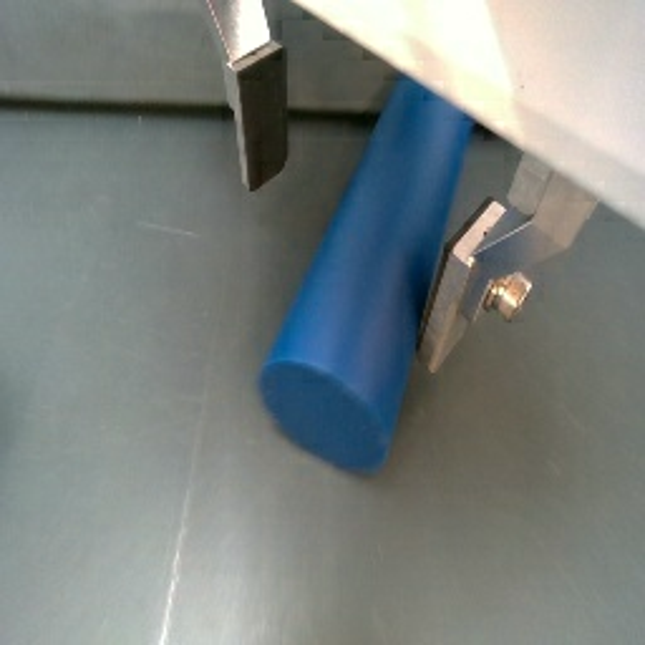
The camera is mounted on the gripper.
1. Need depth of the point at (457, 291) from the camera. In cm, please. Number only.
11
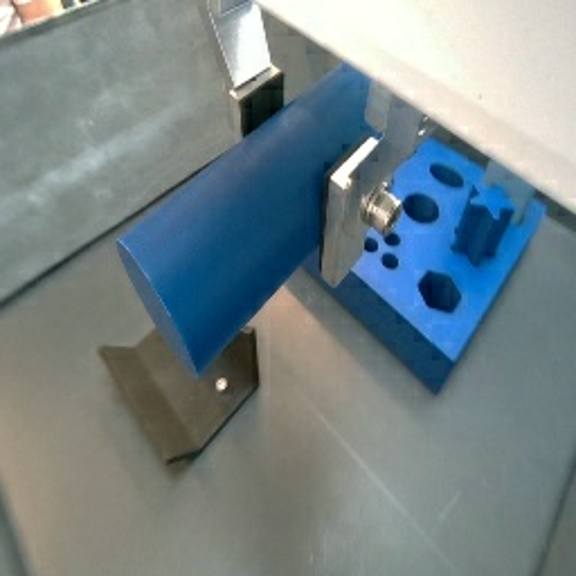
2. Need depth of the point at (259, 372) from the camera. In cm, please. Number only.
37
